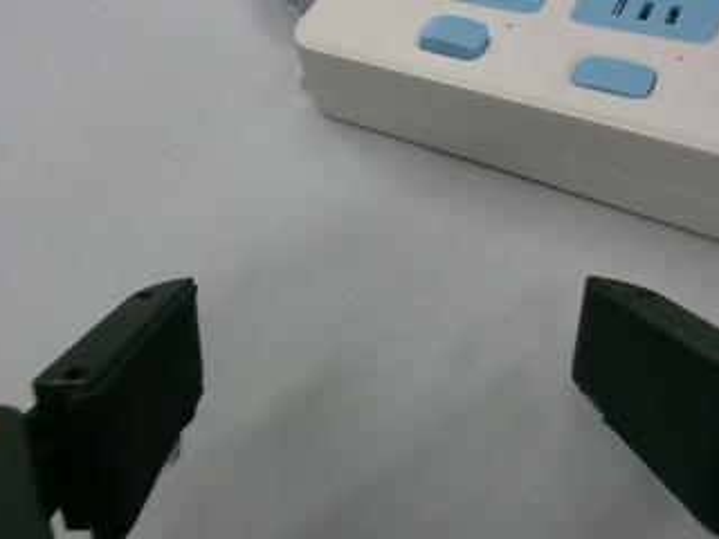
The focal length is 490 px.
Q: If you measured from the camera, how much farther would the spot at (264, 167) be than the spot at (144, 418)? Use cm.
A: ~9.0 cm
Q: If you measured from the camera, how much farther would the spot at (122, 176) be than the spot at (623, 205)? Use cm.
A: ~4.0 cm
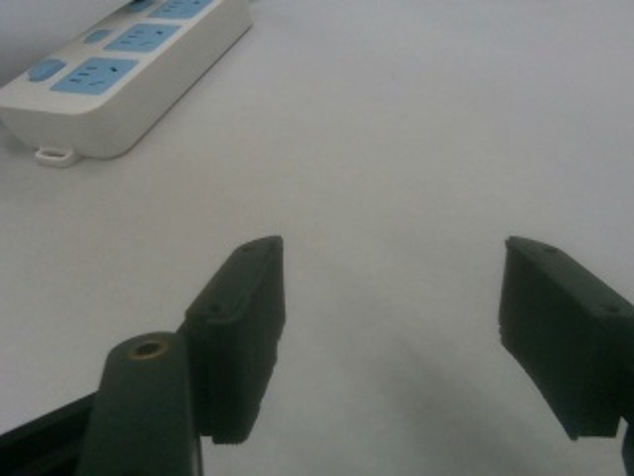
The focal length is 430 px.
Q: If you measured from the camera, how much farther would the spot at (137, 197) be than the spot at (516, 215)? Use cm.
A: ~4.1 cm
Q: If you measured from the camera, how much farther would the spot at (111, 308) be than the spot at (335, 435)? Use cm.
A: ~4.1 cm
